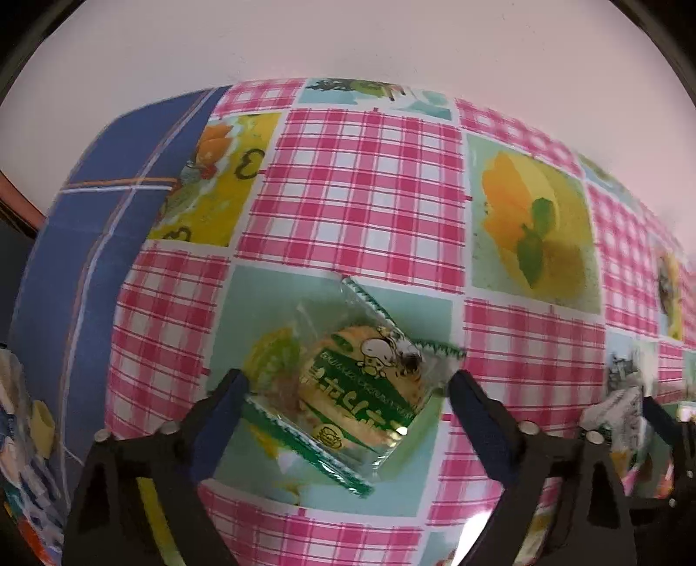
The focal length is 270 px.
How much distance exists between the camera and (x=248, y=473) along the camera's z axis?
9.2 centimetres

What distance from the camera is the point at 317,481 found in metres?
0.092

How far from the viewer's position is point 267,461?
0.309 ft

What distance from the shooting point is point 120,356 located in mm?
103

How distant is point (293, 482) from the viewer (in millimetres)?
91

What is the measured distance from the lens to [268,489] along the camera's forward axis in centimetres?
9.0

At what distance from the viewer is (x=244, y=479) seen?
0.298ft

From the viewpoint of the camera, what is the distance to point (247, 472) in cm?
9.2
